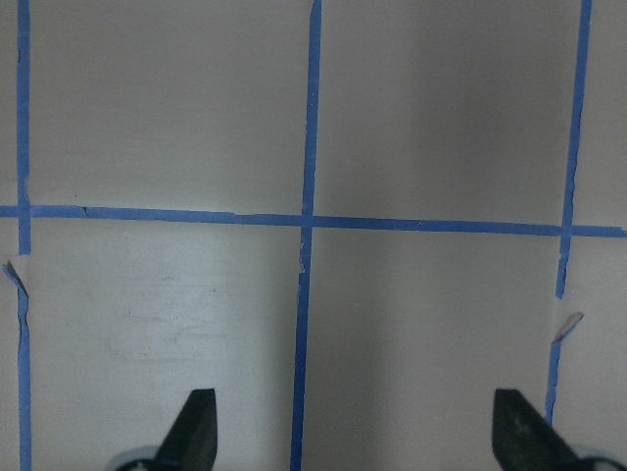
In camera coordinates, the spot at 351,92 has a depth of 15.7 inches.
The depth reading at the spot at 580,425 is 17.3 inches.
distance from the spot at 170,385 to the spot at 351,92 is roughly 12.1 inches
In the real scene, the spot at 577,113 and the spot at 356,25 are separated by 8.6 inches, point to point.
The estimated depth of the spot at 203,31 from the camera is 15.1 inches.
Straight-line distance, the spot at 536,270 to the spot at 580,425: 6.4 inches.
